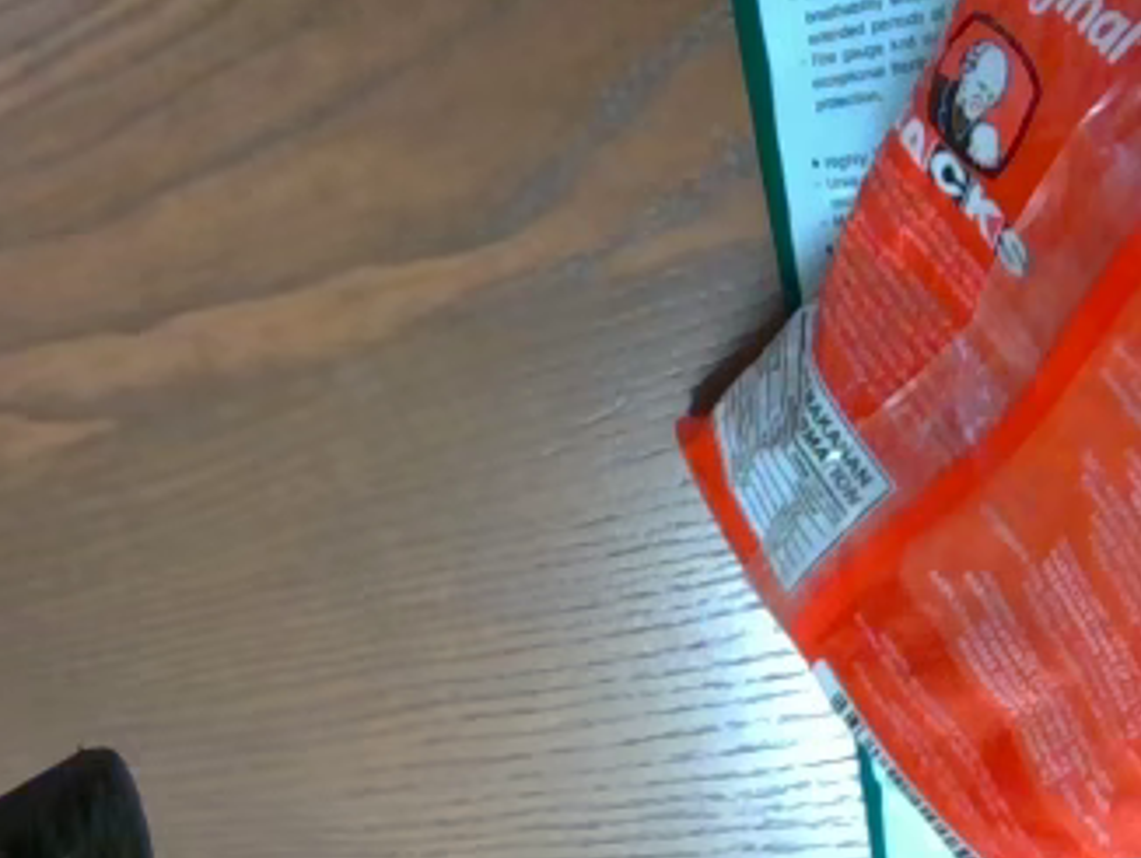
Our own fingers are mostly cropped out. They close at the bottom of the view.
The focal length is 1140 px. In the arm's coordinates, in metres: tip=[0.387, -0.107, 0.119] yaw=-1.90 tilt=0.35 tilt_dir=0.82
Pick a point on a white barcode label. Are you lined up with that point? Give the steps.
White barcode label: at (806, 471)
Spot straight below the gripper: (848, 527)
Gap right in the image ~ -0.008 m
Gap up in the image ~ 0.005 m
Image right, in the arm's axes = (cos(yaw), sin(yaw)) = (cos(-1.90), sin(-1.90)) = (-0.323, -0.946)
Image up, in the arm's axes = (-sin(yaw), cos(yaw)) = (0.946, -0.323)
Move = gap right * image right + gap up * image up = -0.008 * (-0.323, -0.946) + 0.005 * (0.946, -0.323) = (0.007, 0.006) m
Target = tip + move = (0.387, -0.107) + (0.007, 0.006) = (0.394, -0.101) m
Length of the move = sqrt(0.007**2 + 0.006**2) = 0.009 m
Lined up (within 0.02 m)? 0.009 < 0.02, so yes
